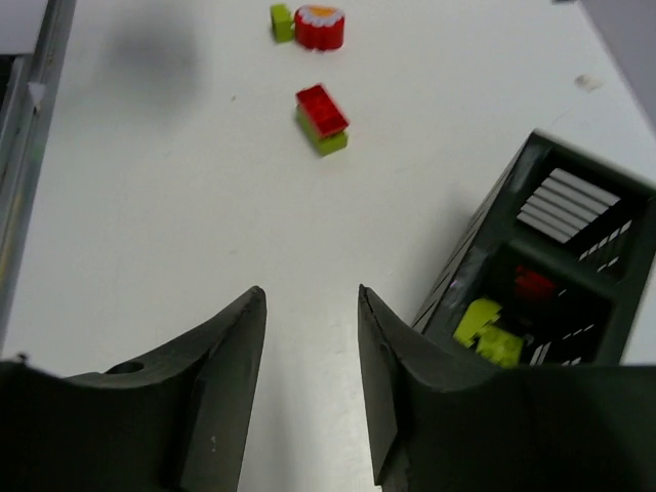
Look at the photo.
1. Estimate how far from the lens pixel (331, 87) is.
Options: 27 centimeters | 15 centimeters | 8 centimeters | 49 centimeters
49 centimeters
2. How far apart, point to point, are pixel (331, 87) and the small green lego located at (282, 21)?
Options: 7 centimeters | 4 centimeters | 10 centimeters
10 centimeters
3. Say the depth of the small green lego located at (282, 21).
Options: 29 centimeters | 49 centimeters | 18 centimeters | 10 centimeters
49 centimeters
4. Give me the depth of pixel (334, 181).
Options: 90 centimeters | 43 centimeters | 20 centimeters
43 centimeters
